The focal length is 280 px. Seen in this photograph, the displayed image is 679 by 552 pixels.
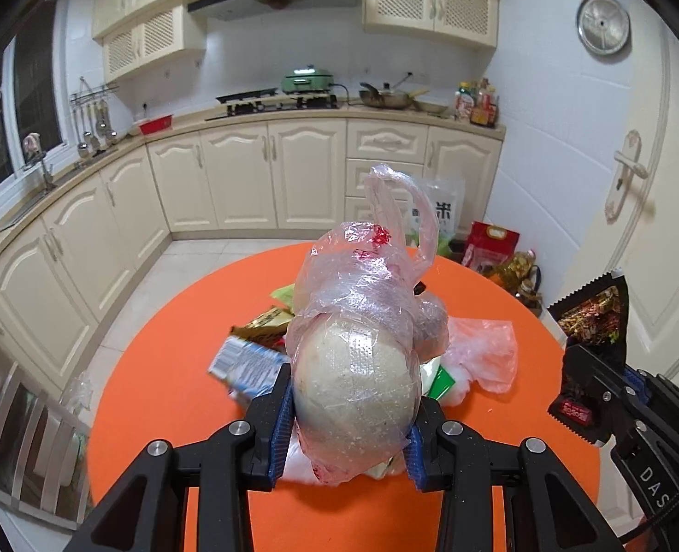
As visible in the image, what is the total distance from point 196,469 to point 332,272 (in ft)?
0.292

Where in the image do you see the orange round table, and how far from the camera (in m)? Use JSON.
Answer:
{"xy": [180, 394], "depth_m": 0.254}

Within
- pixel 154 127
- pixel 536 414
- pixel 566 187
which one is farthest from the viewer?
pixel 154 127

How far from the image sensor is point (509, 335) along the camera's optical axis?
0.941 feet

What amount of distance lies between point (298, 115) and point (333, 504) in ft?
4.978

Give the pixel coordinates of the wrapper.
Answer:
[590,309]

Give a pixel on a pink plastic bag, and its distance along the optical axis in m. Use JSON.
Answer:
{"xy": [484, 348], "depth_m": 0.278}

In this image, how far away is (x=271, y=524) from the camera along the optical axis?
16.5cm

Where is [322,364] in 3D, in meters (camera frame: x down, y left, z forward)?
(0.029, 0.005, 0.093)

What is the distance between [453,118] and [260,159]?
1.073 meters

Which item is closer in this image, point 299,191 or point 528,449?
point 528,449

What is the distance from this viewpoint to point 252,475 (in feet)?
0.206

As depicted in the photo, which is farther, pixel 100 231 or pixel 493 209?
pixel 493 209

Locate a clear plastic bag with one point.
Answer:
(359, 342)

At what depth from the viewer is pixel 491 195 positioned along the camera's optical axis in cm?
145.7

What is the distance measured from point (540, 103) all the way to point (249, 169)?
1.491 metres

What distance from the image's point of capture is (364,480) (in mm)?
198

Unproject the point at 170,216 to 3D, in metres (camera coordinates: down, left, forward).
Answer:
(-0.413, 1.101, 1.674)

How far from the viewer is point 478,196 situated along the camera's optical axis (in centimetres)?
150.2

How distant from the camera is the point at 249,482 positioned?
63 mm

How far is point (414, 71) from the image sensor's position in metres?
1.520
